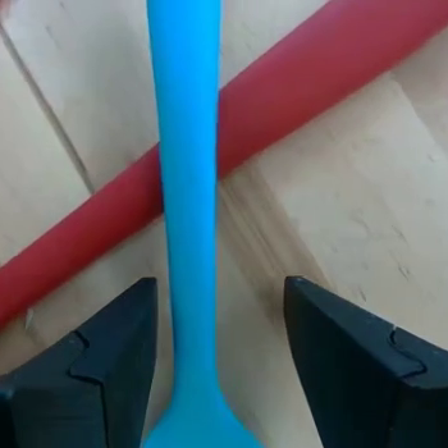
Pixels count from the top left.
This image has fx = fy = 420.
The alignment correction needed for the slim blue utensil at (199, 433) in the gripper's frame is 0.8 cm left and 3.3 cm down.
